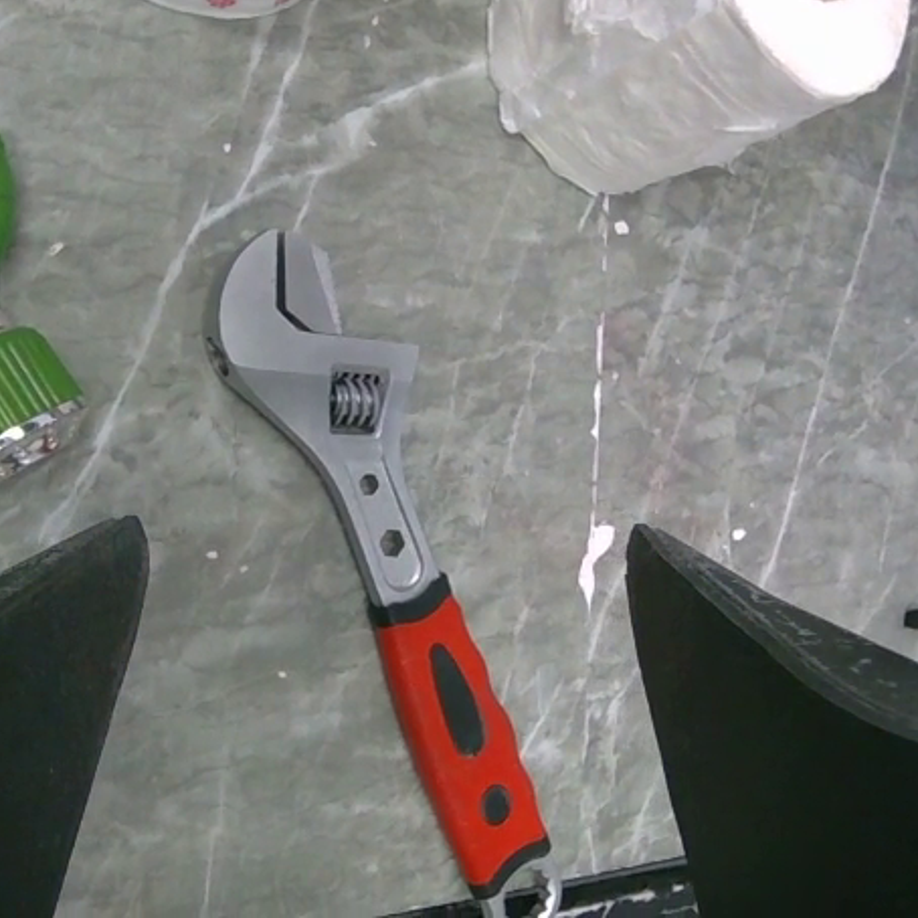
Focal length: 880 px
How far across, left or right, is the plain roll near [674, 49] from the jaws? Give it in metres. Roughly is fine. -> 0.08 metres right
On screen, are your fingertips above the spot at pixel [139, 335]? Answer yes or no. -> No
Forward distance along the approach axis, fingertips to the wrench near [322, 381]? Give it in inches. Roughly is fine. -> ~4 inches
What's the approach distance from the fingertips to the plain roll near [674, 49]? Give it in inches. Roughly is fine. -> ~7 inches
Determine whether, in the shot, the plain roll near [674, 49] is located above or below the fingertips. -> Above
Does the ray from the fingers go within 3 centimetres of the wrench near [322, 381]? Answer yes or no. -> No
